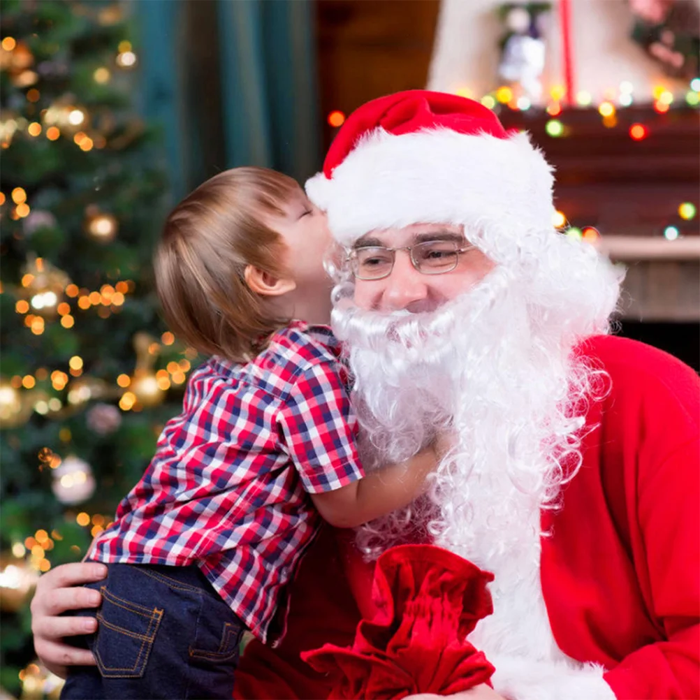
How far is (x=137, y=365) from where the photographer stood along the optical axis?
123 inches

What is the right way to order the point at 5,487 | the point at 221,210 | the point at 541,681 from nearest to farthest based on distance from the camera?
the point at 541,681 < the point at 221,210 < the point at 5,487

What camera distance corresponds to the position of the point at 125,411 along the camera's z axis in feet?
9.98

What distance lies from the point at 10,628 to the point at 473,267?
2.19 m

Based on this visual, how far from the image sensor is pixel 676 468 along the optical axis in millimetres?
1149

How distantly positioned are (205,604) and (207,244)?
631mm

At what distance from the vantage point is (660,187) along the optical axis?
3.34m

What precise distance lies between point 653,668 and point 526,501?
0.97 feet

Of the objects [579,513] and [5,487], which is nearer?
[579,513]

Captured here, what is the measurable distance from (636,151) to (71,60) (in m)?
2.20

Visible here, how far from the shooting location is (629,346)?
1327mm

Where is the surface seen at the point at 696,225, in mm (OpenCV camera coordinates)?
(1379, -493, 3283)

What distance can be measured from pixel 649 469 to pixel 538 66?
2.87 meters

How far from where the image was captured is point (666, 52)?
11.5 ft

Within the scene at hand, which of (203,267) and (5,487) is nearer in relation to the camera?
(203,267)

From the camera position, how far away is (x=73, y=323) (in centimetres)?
295

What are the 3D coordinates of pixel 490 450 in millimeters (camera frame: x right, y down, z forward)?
(224, 160, 1312)

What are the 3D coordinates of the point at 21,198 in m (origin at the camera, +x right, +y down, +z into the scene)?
(-1.12, -0.52, 2.82)

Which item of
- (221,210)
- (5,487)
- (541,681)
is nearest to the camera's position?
(541,681)

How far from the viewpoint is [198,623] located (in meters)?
1.38

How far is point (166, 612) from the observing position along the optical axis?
1.38 metres

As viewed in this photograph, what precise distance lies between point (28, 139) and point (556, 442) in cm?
222
